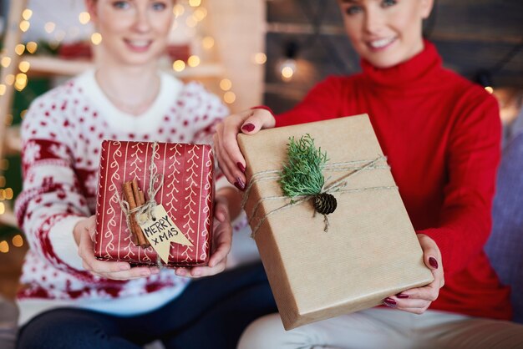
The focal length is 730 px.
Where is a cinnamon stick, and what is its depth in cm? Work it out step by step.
Pixel: (138, 204)
Edges: (135, 179), (142, 246)
Span in the image = √((142 − 135)² + (246 − 179)²) = 67 px
Real span ≈ 9.6 cm
Depth = focal length × real span ÷ span in the image = 730 × 9.6 ÷ 67 = 104.6 cm
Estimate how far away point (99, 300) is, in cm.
134.9
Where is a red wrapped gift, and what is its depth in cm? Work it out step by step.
Pixel: (156, 190)
Edges: (153, 264), (156, 142)
Span in the image = √((156 − 153)² + (264 − 142)²) = 122 px
Real span ≈ 17.7 cm
Depth = focal length × real span ÷ span in the image = 730 × 17.7 ÷ 122 = 105.9 cm
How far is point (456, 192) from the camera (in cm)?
123.8
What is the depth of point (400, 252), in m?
1.037
